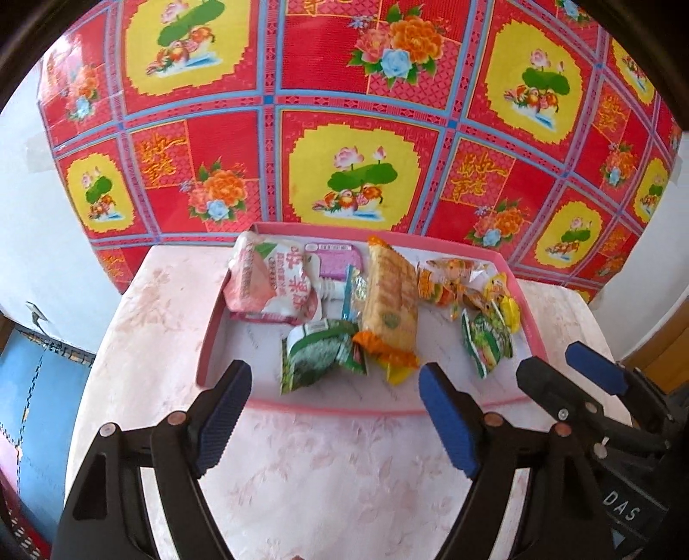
Input: I need the actual distance from the point at <243, 284> to the point at <271, 83>, not the on-screen one. Round it.
Output: 0.16 m
Input: I need the actual distance from the point at <165, 150> to the point at <286, 72>, not the on-screen one. Round it.
Output: 0.13 m
Input: I need the actual distance from the point at <518, 413> to the point at <236, 365>, not the on-screen one. Round it.
Output: 0.23 m
Input: Tell me the distance from the camera to the point at <165, 150>. Round it.
Output: 0.18 m
Input: Depth estimate for the point at <286, 72>, please. Round it.
Output: 0.14 m
Input: The point at <243, 284> vs the point at <236, 365>: is the first one farther from the camera?
Output: yes
